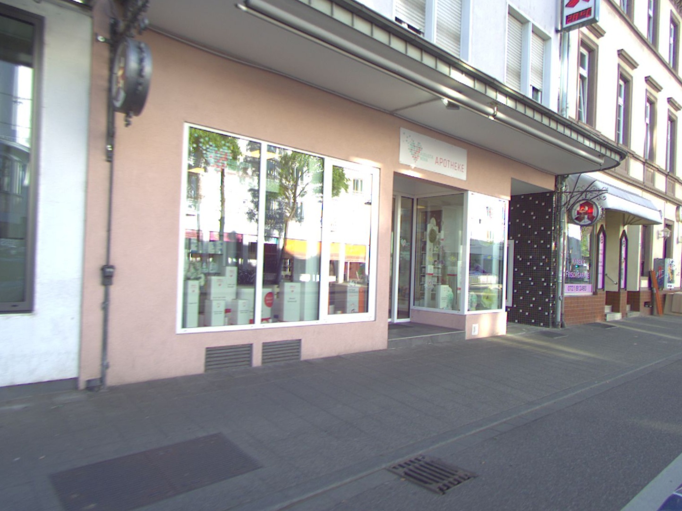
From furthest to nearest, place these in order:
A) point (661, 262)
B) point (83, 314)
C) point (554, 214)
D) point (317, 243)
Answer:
1. point (661, 262)
2. point (554, 214)
3. point (317, 243)
4. point (83, 314)

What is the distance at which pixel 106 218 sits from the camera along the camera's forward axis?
4.49m

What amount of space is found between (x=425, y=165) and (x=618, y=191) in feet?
20.8

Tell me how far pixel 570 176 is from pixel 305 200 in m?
8.14

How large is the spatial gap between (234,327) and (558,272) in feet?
29.3

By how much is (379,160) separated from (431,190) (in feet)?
8.80

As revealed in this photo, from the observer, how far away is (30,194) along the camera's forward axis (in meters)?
4.00

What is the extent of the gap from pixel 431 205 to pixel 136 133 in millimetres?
7887

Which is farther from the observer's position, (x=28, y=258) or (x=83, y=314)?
(x=83, y=314)

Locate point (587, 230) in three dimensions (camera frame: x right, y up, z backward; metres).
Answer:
(6.95, 0.69, -13.76)

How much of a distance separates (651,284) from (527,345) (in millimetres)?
10768

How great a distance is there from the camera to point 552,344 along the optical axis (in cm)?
886

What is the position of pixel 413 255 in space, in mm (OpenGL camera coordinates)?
(1466, -14, -9759)

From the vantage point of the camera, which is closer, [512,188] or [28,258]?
[28,258]

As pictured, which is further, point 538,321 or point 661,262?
point 661,262

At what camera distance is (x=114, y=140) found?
442 centimetres

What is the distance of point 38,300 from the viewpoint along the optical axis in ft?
13.5

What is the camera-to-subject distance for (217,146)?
5288mm

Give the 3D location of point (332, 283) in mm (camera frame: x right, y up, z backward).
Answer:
(-143, -455, -7835)

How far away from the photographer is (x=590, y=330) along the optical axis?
10991mm

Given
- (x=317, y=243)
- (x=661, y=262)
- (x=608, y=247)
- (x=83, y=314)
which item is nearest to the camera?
(x=83, y=314)

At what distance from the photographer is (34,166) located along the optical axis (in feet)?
13.3

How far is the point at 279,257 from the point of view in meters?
6.46
